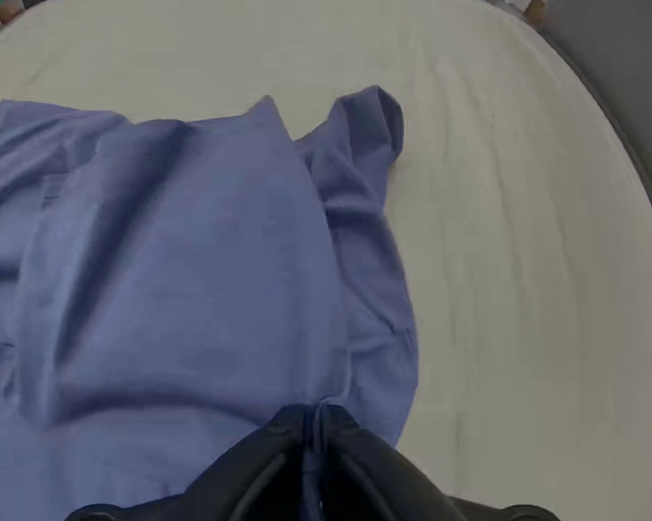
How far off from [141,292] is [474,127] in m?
0.309

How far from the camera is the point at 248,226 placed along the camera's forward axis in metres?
0.198

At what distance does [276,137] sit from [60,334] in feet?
0.745

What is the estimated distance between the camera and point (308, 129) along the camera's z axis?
207mm

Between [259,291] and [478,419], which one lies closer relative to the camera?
[478,419]

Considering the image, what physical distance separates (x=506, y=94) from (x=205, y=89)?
1.103ft

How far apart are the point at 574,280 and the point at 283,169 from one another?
24.9cm

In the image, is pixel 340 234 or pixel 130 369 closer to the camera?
pixel 130 369

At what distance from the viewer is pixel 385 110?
259 millimetres

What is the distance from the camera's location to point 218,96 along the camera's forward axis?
0.214 m

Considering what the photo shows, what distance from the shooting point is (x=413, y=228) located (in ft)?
0.600

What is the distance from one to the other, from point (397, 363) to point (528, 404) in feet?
0.304

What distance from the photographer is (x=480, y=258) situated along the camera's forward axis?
18.2cm

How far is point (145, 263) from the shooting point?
0.183 m

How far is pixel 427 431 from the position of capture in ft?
0.440

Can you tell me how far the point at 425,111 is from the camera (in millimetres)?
238

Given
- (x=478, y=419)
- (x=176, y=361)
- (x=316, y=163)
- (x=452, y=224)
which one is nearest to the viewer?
(x=478, y=419)

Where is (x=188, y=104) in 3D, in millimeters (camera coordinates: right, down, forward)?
(-110, -131, 207)

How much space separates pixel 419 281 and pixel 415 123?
0.141 meters

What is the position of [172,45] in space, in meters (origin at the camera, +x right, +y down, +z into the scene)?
(-0.167, -0.249, 0.252)

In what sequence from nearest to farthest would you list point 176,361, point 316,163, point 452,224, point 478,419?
point 478,419
point 176,361
point 452,224
point 316,163

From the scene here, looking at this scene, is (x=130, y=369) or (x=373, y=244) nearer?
(x=130, y=369)

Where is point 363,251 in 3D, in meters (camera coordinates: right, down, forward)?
(0.027, -0.006, 0.213)
